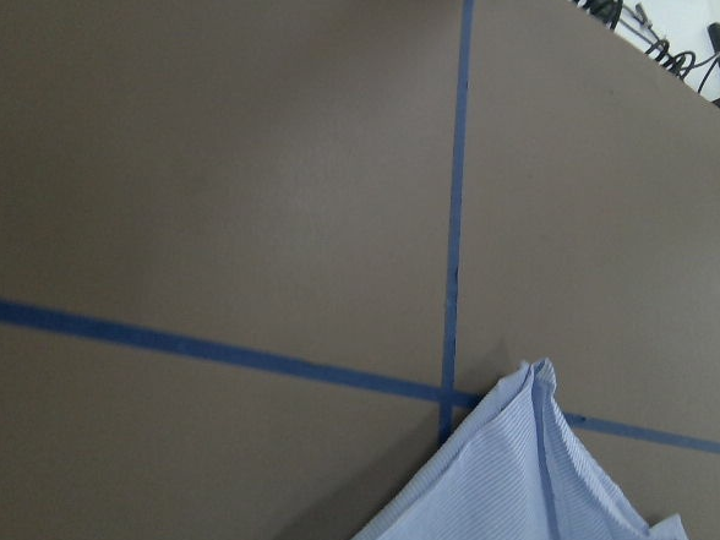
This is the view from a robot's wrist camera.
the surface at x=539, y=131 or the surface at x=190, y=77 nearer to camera surface at x=190, y=77
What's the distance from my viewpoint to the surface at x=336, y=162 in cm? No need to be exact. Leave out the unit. 35
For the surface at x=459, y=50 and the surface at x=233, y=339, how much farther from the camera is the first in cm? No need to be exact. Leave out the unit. 15
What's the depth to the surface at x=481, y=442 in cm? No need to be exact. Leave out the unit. 36
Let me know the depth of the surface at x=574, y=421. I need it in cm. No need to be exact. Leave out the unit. 41
